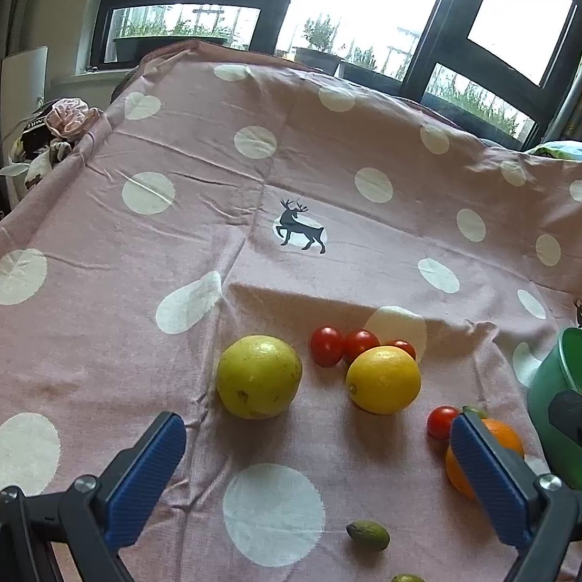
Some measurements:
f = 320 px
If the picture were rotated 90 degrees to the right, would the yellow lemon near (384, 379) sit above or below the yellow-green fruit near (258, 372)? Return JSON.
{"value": "below"}
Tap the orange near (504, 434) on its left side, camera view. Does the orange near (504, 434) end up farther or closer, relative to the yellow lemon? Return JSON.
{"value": "farther"}
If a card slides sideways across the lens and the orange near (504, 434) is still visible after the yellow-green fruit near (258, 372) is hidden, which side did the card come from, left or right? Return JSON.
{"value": "left"}
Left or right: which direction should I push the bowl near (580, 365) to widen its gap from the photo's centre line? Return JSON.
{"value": "right"}
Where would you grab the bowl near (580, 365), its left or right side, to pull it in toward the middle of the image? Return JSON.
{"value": "left"}
